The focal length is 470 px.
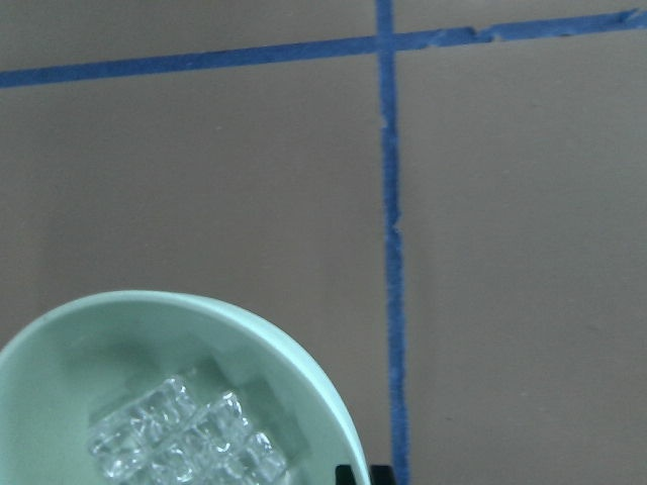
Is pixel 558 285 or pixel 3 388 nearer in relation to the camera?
pixel 3 388

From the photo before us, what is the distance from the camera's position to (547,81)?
0.845ft

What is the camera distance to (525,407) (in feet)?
0.85

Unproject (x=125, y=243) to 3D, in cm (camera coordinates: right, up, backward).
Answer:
(-11.9, -0.1, -27.9)

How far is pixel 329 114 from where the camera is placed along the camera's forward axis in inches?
10.56

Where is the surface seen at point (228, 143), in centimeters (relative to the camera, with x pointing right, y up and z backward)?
(-5.6, 5.7, -27.3)

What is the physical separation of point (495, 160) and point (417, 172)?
0.04 metres

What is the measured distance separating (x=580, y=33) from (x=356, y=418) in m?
0.25

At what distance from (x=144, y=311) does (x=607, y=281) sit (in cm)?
23.8

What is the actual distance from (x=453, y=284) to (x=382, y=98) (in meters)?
0.11

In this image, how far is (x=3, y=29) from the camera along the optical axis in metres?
0.28

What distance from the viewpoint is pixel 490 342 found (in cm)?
26.0

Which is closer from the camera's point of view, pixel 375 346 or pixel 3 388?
pixel 3 388

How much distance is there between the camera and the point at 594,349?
0.26m

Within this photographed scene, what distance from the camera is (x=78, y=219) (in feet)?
0.92

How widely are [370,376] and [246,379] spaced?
0.09m

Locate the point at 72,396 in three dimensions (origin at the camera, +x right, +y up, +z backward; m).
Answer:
(-0.107, -0.066, -0.198)

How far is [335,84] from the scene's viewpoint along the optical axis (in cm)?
26.8

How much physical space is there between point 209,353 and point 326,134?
0.449 feet

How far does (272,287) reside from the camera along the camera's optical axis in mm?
271
